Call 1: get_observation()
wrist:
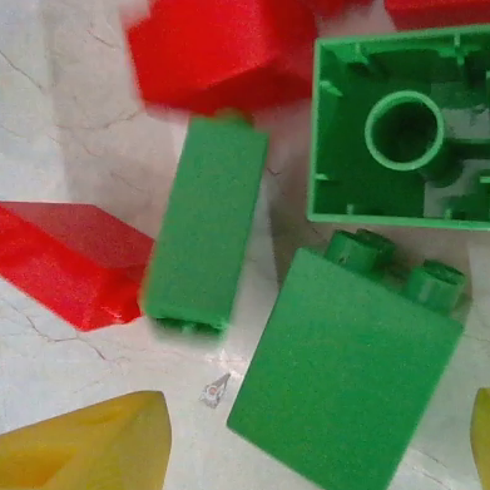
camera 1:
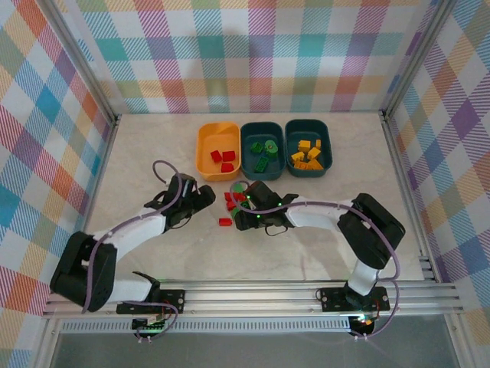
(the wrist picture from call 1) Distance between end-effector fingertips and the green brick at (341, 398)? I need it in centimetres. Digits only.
1.0

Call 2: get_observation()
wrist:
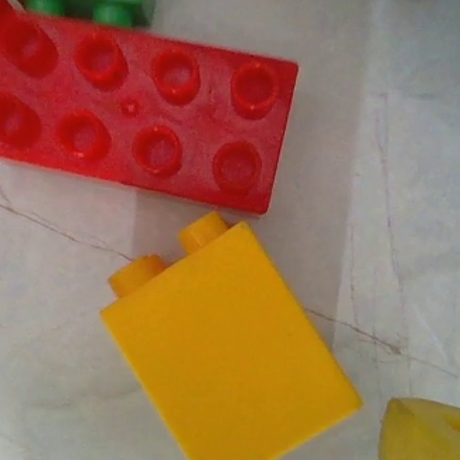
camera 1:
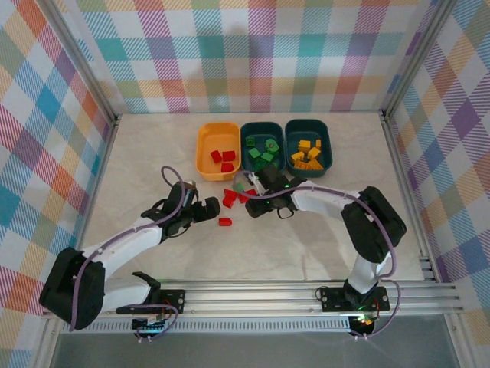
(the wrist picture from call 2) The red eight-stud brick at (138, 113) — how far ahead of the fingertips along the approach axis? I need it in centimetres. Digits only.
4.3

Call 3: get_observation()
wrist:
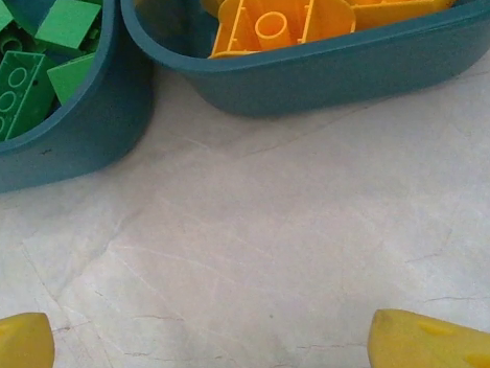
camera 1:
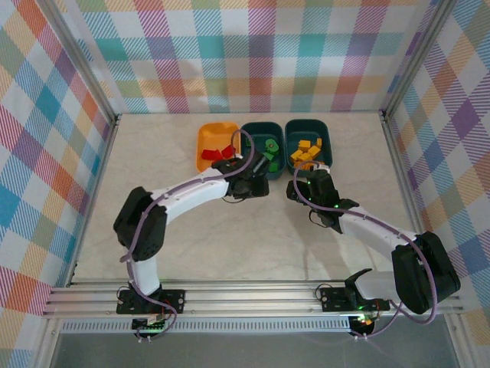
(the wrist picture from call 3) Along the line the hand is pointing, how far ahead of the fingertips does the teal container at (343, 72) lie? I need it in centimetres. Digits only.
8.6

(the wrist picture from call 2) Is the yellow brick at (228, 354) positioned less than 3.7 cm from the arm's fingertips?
yes

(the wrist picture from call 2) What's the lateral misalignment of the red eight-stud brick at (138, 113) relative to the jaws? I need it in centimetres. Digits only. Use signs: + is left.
0.7

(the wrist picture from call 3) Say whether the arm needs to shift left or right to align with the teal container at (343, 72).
right

